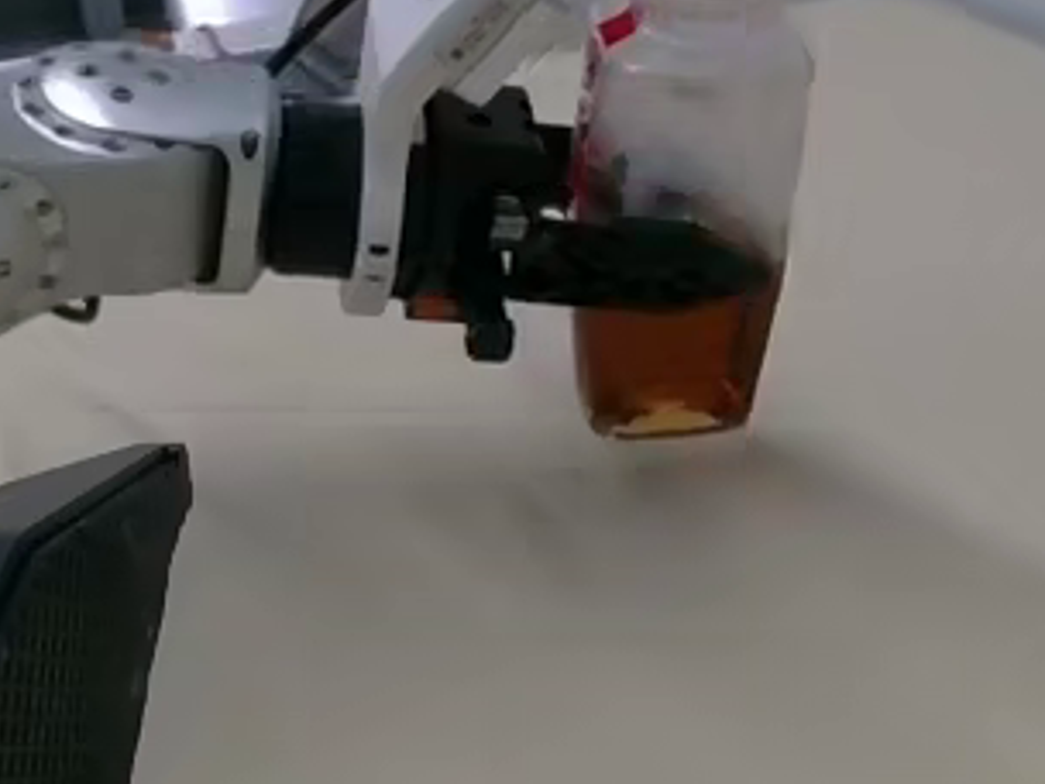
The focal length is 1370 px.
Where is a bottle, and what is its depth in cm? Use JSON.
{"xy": [699, 115], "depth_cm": 37.4}
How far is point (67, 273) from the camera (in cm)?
33.7
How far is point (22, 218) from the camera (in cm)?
32.1
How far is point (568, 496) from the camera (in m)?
0.42
